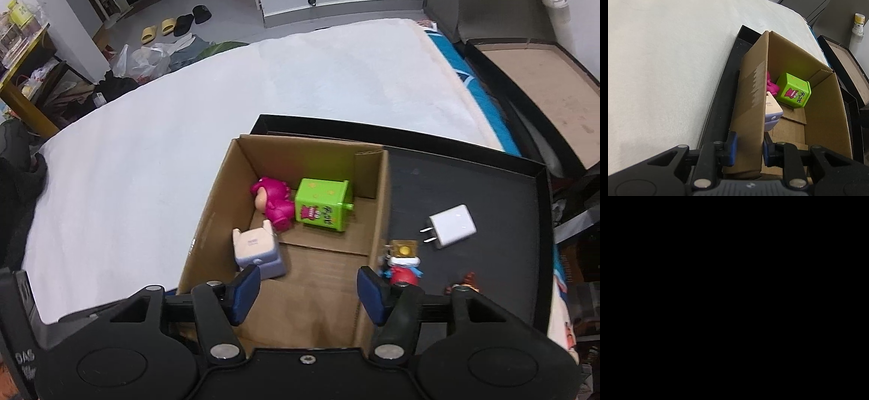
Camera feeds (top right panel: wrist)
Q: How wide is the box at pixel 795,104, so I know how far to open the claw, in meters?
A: 0.064 meters
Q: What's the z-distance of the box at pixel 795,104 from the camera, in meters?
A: 0.285 meters
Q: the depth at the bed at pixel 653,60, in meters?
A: 0.223 meters
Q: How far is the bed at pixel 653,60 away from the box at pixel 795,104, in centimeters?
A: 25.3 centimeters
